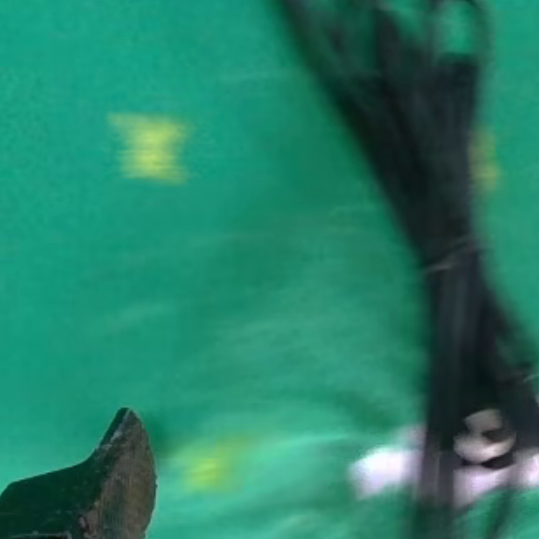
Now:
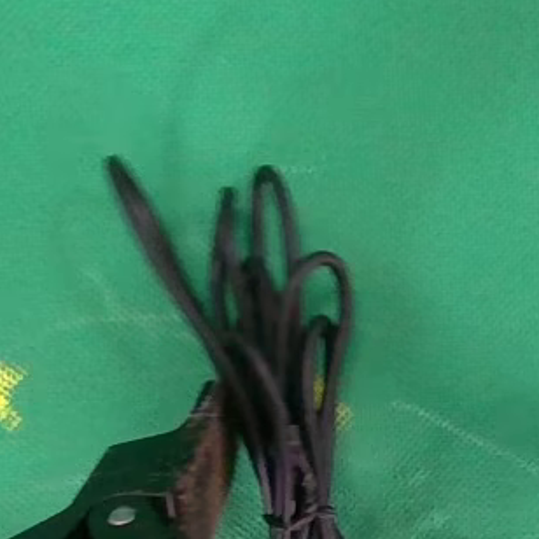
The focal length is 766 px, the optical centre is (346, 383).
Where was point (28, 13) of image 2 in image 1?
out of view
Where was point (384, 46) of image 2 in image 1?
out of view
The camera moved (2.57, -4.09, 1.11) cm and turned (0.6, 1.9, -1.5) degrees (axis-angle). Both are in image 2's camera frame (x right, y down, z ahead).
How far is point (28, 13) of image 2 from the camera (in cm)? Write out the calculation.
Match in image 1: out of view, so can't triangulate
Depth ≈ 15.5 cm
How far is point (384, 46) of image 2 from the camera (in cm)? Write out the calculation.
Match in image 1: out of view, so can't triangulate
Depth ≈ 16.2 cm
